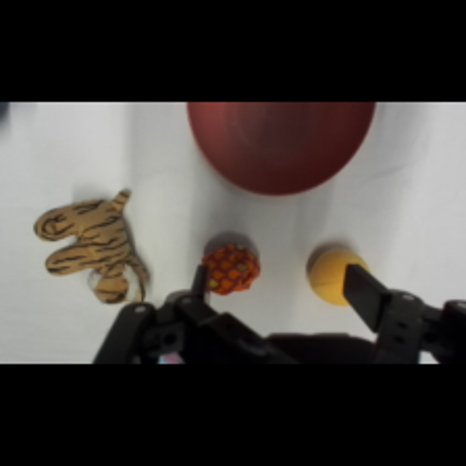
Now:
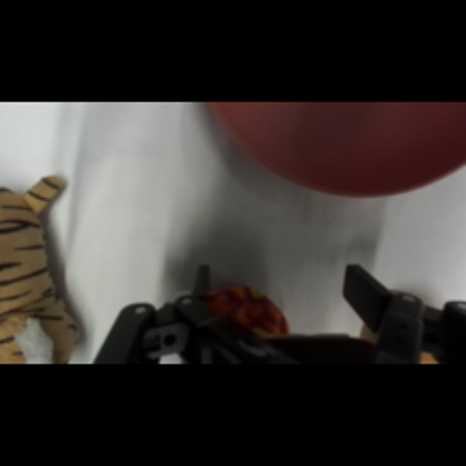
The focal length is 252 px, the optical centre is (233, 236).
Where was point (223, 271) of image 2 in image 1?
[222, 235]
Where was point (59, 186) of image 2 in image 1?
[127, 194]
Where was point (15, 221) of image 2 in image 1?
[112, 217]
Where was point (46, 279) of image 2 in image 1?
[128, 246]
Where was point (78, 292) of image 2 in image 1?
[142, 252]
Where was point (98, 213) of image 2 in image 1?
[149, 207]
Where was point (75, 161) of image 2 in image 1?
[134, 179]
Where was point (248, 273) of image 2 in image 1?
[236, 236]
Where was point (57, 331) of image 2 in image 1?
[138, 271]
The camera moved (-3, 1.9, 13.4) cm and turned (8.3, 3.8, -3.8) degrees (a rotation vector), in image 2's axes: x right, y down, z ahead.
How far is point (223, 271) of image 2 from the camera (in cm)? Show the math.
In image 1: (222, 235)
Lens distortion: small
With the camera's turn undone = (222, 235) rotated by (-8.3, -3.8, 3.8) degrees = (204, 271)
Disparity in x = 204 - 223 = -19 px
Pixels from centre = 204 - 233 = -29 px
Depth = (focal length * move right - pixels from centre * move ahead) / disparity = (252 * (-3) - (-29) * 13.4) / (-19) = (-756 - (-388.6)) / (-19) = -367.4 / (-19) = 19.3 cm
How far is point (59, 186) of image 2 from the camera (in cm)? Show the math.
In image 1: (127, 194)
Lens distortion: small
With the camera's turn undone = (127, 194) rotated by (-8.3, -3.8, 3.8) degrees = (110, 223)
Disparity in x = 110 - 59 = 51 px
Pixels from centre = 110 - 233 = -123 px
Depth = (focal length * move right - pixels from centre * move ahead) / disparity = (252 * (-3) - (-123) * 13.4) / 51 = (-756 - (-1648.2)) / 51 = 892.2 / 51 = 17.5 cm
